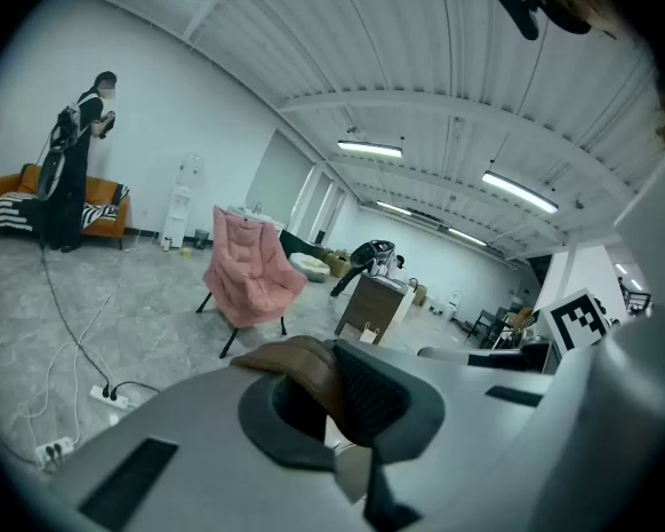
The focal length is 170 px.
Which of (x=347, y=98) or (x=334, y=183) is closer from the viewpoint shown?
(x=347, y=98)

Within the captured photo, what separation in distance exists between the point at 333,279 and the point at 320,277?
66.7 centimetres

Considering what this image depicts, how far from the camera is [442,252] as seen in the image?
468.7 centimetres

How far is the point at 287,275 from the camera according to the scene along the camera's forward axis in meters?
1.33

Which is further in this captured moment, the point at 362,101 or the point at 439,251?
the point at 439,251

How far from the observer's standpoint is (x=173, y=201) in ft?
5.43

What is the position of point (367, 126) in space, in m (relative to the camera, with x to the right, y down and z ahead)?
(0.572, -2.245, 2.276)

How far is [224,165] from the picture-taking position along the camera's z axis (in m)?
2.22

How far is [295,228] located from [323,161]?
1.91 meters

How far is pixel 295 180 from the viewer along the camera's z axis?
3.72 m

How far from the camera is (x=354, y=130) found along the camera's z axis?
6.752 ft

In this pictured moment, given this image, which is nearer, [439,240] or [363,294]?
[363,294]

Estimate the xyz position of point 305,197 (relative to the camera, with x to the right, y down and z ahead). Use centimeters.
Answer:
(-67.8, -173.5, 412.7)

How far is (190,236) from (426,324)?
4.92m

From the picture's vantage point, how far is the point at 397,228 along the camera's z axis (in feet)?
16.95

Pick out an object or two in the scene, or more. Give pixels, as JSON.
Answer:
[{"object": "brown leather strap", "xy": [297, 360]}]

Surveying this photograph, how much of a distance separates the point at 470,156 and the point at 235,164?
363.3cm

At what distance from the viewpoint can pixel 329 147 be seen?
11.501 ft
